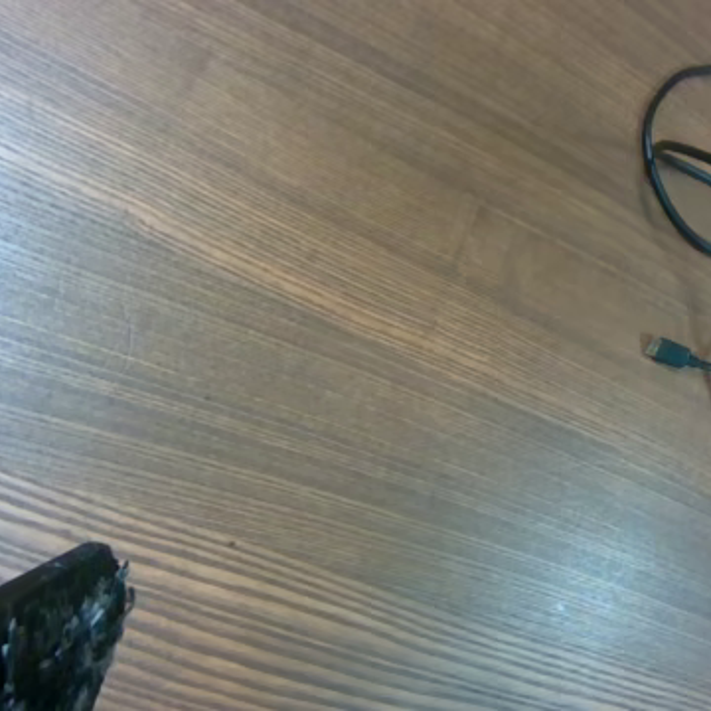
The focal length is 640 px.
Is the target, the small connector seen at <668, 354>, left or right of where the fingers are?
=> right
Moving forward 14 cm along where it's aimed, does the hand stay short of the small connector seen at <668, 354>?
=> yep
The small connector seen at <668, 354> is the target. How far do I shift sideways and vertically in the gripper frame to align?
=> 15.3 cm to the right / 11.1 cm down
